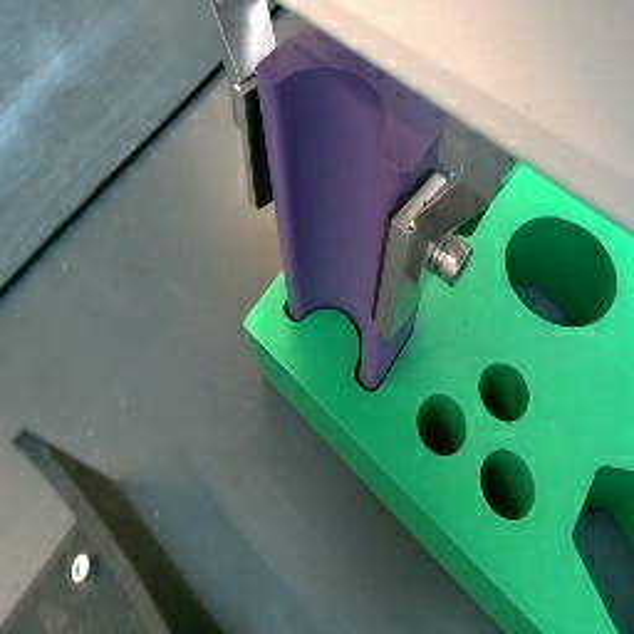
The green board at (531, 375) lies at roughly 18.6 centimetres from the camera.
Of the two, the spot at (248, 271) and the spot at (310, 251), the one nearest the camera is the spot at (310, 251).
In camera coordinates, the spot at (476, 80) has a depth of 6.7 centimetres.
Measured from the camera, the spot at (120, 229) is 31.8 centimetres away.
